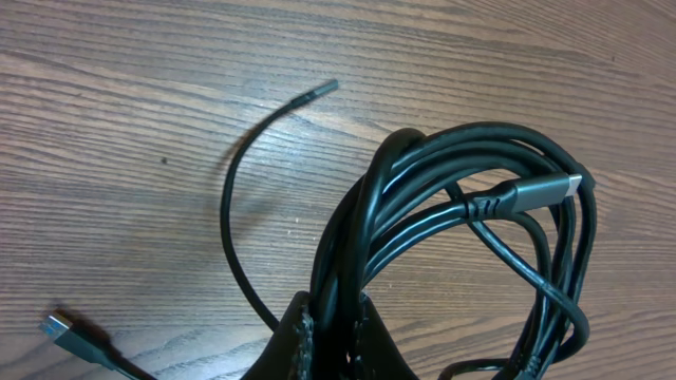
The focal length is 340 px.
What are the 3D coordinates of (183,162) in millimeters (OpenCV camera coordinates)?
(-104, -19, 228)

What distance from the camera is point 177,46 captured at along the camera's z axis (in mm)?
227

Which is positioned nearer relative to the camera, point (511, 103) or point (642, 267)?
point (511, 103)

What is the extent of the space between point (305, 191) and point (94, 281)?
0.480ft

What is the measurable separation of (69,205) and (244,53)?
0.148 meters

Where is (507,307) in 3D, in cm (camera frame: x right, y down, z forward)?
(16.4, 11.5, 33.3)

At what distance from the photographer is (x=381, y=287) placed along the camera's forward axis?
11.14 inches

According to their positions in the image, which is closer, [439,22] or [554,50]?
[439,22]

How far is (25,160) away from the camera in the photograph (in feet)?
0.650

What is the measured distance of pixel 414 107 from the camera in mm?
294

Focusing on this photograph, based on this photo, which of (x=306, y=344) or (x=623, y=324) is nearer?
(x=306, y=344)

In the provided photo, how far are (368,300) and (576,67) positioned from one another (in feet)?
1.338

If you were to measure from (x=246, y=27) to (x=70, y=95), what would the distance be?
0.119 metres

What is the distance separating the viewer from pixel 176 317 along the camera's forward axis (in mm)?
227

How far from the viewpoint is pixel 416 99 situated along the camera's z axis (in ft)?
0.966

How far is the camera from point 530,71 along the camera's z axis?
1.125 feet

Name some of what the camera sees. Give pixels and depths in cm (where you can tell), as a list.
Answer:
- silver-tipped plug (544, 189): 10.1 cm
- coil (444, 201)
- USB plug (59, 326): 20.2 cm

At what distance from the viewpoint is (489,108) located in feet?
1.062
